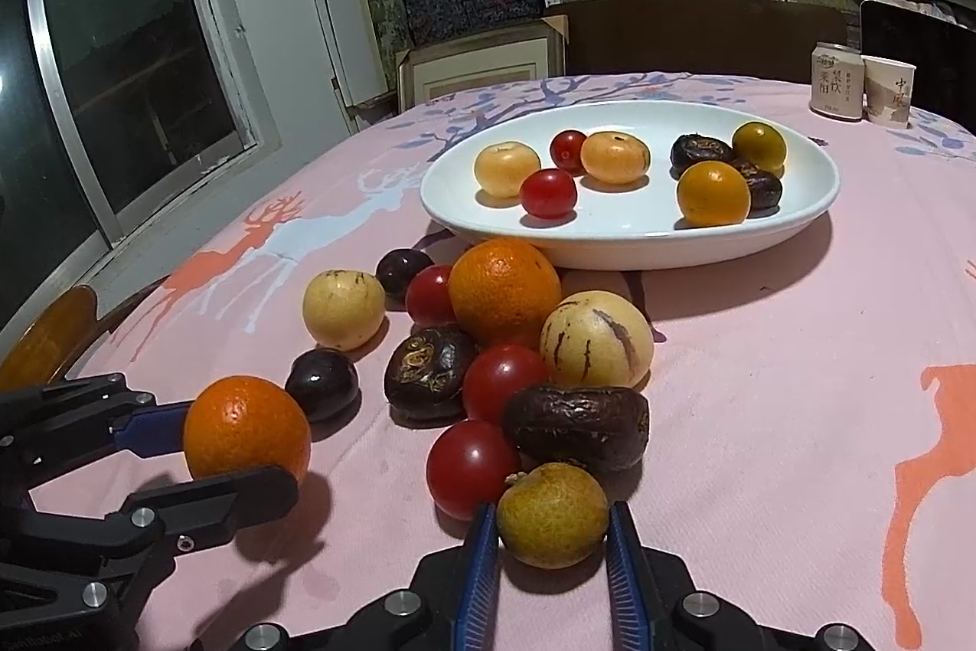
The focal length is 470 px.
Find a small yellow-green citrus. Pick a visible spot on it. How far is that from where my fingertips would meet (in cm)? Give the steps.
Where the fingertips would meet: pixel (558, 526), depth ≈ 12.9 cm
Small yellow-green citrus: pixel (551, 515), depth ≈ 11.3 cm
Ahead = object depth - fingertip depth = 11.3 - 12.9 = -1.6 cm
Right of the fingertips ≈ -0.2 cm
Down from the fingertips ≈ -0.7 cm
Distance = √(ahead² + right² + down²) = √((-1.6)² + (-0.2)² + (-0.7)²) = 1.8 cm
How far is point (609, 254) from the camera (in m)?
0.184
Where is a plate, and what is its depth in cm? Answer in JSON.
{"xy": [804, 212], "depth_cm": 17.7}
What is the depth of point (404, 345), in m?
0.179
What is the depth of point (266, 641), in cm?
6.3
